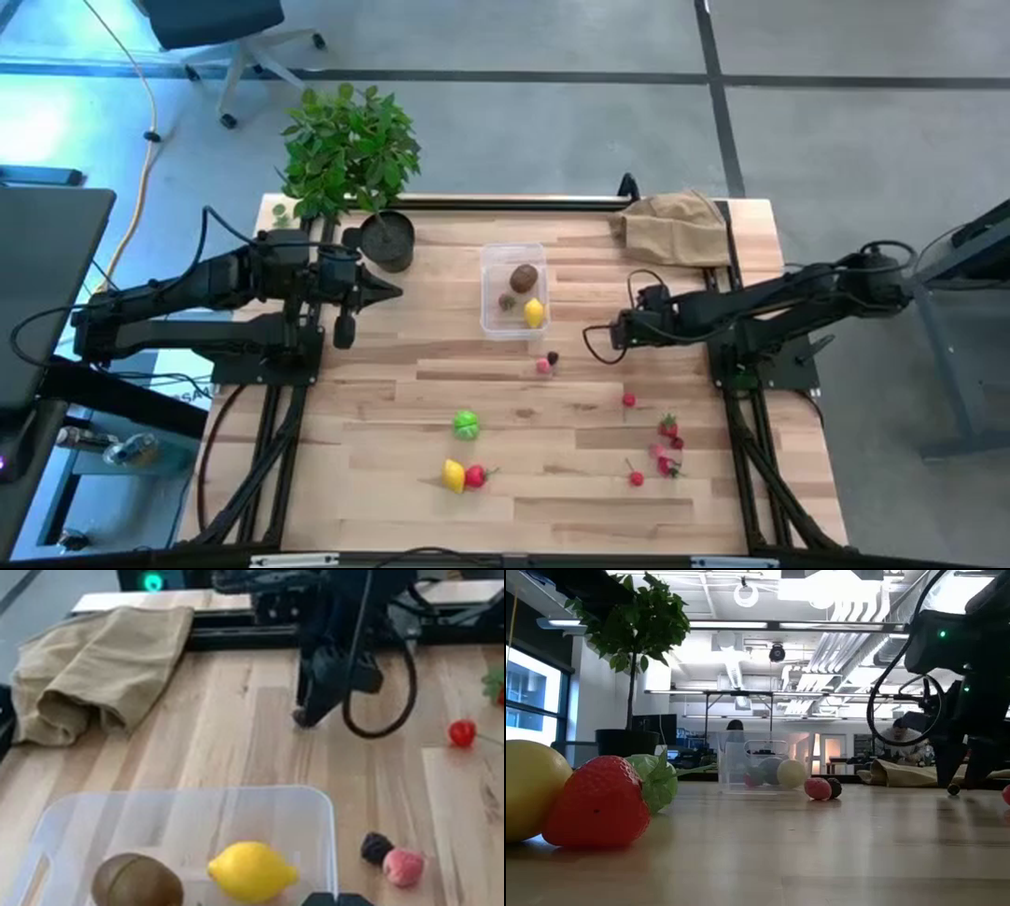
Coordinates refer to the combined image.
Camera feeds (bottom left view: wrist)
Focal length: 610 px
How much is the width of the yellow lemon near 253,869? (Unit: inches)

2.0 in

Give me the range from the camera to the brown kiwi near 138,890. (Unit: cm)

About 40.5 cm.

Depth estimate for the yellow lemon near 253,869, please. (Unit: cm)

Maybe 42.7 cm.

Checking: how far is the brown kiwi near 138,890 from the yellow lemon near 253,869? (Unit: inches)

The distance is about 3.1 in.

